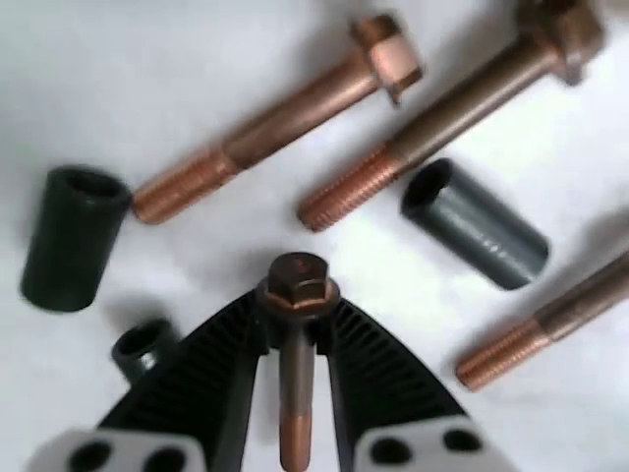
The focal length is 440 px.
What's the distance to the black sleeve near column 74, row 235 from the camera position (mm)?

108 mm

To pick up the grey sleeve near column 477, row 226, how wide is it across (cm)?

1.6 cm

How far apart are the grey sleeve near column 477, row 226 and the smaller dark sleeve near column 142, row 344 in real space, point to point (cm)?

9.7 cm

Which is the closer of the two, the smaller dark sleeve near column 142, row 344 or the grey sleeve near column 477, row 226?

The grey sleeve

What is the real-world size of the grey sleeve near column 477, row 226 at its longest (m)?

0.039 m

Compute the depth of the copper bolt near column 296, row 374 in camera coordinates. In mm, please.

119 mm

